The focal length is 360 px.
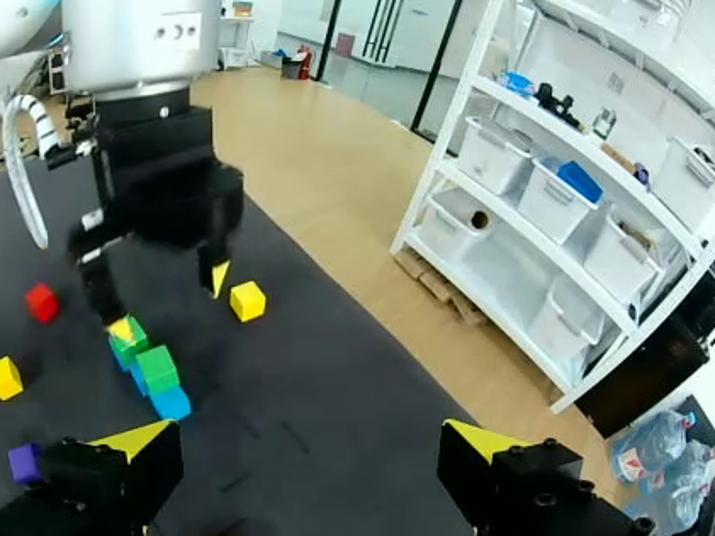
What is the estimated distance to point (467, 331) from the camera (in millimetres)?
1505

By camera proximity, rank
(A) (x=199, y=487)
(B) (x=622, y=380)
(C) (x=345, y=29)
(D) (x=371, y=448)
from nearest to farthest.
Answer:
(A) (x=199, y=487) < (D) (x=371, y=448) < (B) (x=622, y=380) < (C) (x=345, y=29)

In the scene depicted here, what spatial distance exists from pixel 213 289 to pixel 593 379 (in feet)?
4.801

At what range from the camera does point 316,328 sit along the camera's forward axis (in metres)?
0.421

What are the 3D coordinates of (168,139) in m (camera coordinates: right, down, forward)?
(-0.105, -0.076, 0.177)

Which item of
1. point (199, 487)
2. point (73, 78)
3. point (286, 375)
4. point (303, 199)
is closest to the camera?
point (73, 78)

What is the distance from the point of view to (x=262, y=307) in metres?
0.402

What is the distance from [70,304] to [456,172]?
1360 millimetres

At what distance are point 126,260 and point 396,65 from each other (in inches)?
131.99

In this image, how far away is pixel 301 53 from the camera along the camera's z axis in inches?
135.37

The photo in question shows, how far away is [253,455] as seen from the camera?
0.948ft

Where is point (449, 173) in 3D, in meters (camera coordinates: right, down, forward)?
(0.380, -0.391, 1.415)

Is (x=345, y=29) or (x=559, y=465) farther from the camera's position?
(x=345, y=29)

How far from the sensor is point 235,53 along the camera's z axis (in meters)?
3.287

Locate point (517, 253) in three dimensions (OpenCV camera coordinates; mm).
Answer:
(816, -86, 1711)

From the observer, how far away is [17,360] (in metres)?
0.255

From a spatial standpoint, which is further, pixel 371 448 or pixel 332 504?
pixel 371 448

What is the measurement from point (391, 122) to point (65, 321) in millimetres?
3324

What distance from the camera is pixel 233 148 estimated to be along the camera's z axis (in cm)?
210.9

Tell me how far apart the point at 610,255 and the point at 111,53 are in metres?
1.388

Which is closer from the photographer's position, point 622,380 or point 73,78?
point 73,78

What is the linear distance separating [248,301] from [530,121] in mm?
1604

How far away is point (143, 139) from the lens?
0.539ft
